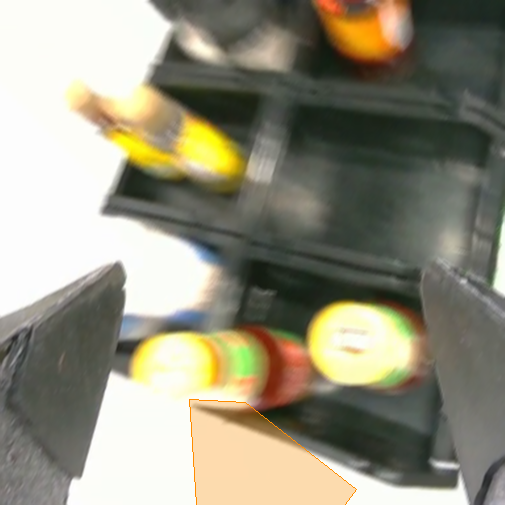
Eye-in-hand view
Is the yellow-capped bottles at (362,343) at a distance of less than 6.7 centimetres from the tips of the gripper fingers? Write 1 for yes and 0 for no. 0
